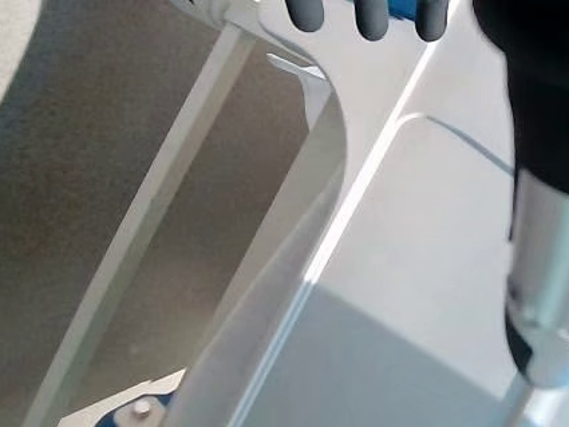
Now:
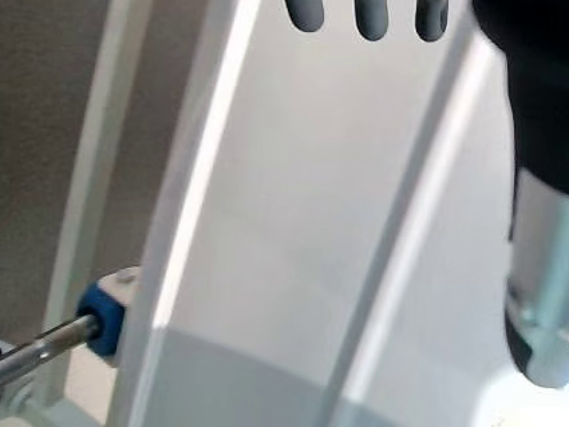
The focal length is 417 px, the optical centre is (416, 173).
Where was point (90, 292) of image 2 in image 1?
[103, 425]
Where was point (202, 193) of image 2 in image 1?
[262, 380]
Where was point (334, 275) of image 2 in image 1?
out of view
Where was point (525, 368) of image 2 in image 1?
on the gripper
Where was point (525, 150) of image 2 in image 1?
on the gripper
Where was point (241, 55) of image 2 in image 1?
[334, 246]
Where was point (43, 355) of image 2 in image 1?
out of view
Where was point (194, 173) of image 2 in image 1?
[259, 358]
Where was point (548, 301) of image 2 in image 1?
on the gripper
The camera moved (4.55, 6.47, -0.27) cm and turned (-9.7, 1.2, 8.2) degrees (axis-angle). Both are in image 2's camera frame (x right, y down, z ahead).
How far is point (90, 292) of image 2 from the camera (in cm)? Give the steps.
Match in image 1: (103, 425)
Lens distortion: small
Without the rotation = (103, 425) rotated by (9.7, -1.2, -8.2) degrees = (150, 378)
Shift in y = 378 - 292 = 86 px
Pixels from centre = 378 - 173 = 205 px
Depth = (focal length × move down - pixels from centre × move ahead) / shift = (417 × 6.47 - 205 × (-0.27)) / 86 = (2697.99 - (-55.35)) / 86 = 2753.34 / 86 = 32.0 cm
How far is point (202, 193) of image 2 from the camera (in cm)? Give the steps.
Match in image 1: (262, 380)
Lens distortion: small
Without the rotation = (262, 380) rotated by (9.7, -1.2, -8.2) degrees = (287, 318)
Shift in y = 318 - 193 = 125 px
Pixels from centre = 318 - 173 = 145 px
Depth = (focal length × move down - pixels from centre × move ahead) / shift = (417 × 6.47 - 145 × (-0.27)) / 125 = (2697.99 - (-39.15)) / 125 = 2737.14 / 125 = 21.9 cm
